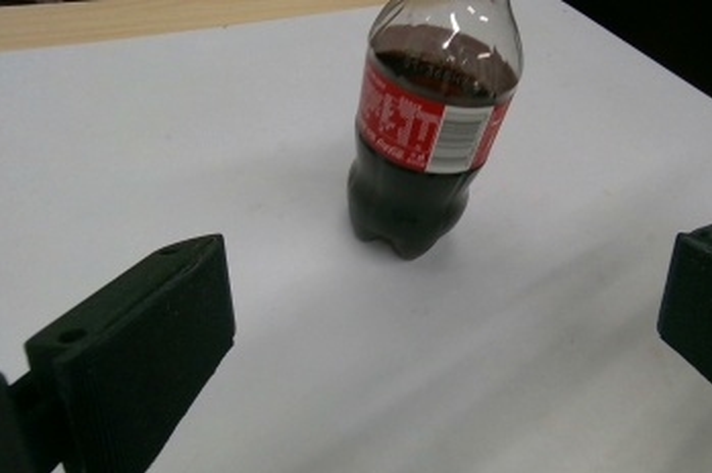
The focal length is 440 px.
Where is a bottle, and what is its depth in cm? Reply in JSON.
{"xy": [441, 76], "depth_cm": 15.7}
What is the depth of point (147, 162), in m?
0.235
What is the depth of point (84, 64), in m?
0.273
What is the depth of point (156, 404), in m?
0.068
